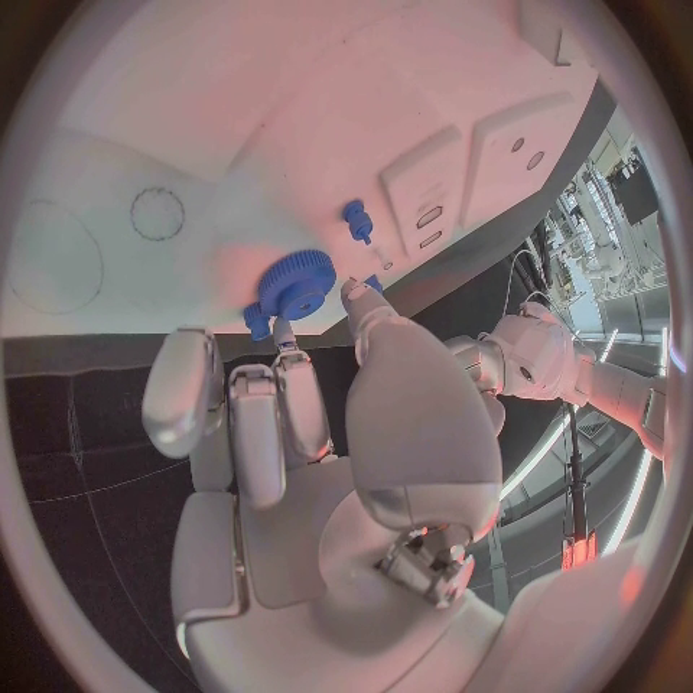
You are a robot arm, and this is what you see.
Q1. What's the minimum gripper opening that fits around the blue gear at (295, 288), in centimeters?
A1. 5.7 centimeters

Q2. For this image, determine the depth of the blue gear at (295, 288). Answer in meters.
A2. Roughly 0.126 meters from the viewpoint.

